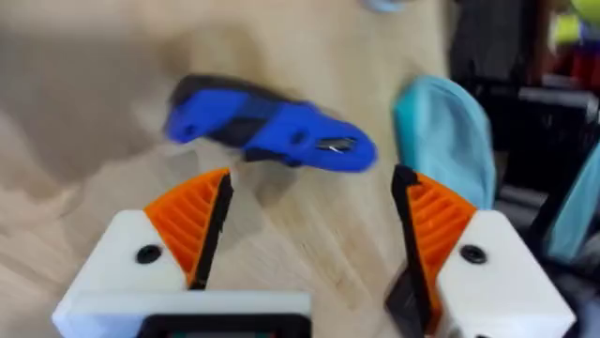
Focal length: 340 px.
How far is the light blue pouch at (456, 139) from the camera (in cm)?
38.5
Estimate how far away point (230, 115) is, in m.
0.218
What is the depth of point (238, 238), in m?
0.295
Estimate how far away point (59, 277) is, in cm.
20.9
